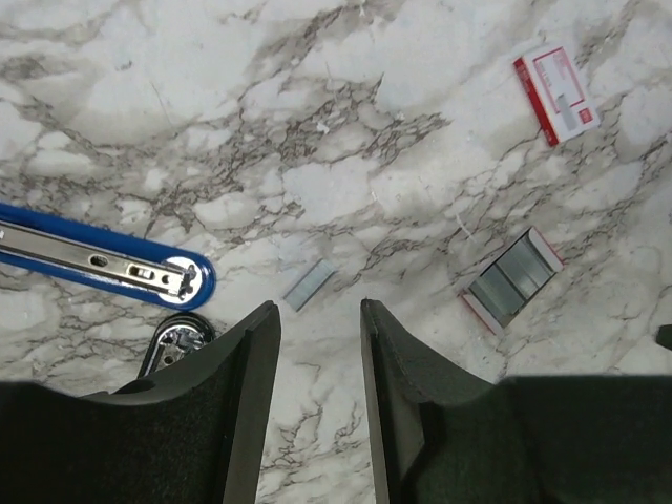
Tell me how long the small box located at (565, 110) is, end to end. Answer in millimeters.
67 mm
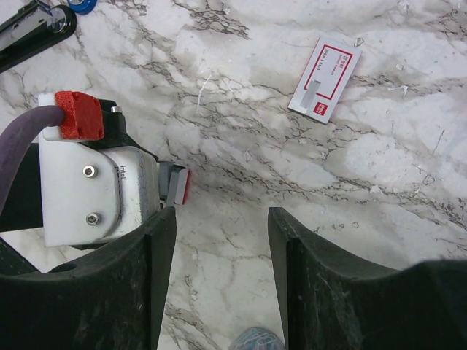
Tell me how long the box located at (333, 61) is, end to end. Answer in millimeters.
68 mm
